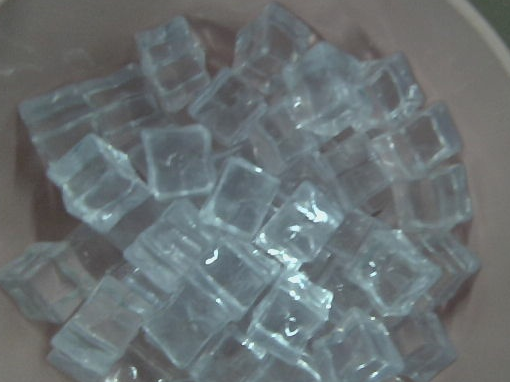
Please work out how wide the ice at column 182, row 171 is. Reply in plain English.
The ice at column 182, row 171 is roughly 0.022 m across.

